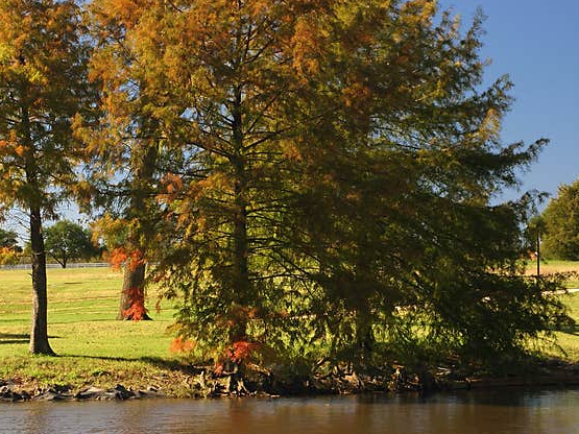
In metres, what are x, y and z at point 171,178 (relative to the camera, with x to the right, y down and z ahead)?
(-2.86, -0.93, 22.50)

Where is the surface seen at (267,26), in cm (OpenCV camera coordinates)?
(-56, -481, 2363)

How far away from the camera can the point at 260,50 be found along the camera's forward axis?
78.8ft

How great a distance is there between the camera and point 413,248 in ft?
81.3

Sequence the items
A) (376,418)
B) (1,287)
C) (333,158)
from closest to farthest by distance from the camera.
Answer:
1. (376,418)
2. (333,158)
3. (1,287)

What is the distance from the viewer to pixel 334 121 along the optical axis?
79.7ft

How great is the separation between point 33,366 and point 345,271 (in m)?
8.45

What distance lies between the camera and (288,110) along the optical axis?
77.3 feet

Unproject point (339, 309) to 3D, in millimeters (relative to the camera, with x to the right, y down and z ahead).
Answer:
(1259, 2326, 23434)

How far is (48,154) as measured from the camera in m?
24.5

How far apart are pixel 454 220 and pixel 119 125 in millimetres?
9713

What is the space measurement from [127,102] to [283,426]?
916 cm

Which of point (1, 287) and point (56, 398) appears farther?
point (1, 287)

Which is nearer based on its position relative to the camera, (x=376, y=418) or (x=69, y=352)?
(x=376, y=418)

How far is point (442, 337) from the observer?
2642cm

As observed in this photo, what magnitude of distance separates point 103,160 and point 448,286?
9820 mm

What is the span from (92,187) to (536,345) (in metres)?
14.4

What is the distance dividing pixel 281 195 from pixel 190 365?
533cm

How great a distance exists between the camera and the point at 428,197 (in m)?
25.8

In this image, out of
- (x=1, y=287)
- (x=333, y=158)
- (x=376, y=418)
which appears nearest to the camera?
(x=376, y=418)

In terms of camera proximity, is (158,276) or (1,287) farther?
(1,287)

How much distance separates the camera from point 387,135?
26355 mm

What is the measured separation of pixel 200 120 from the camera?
23602 mm
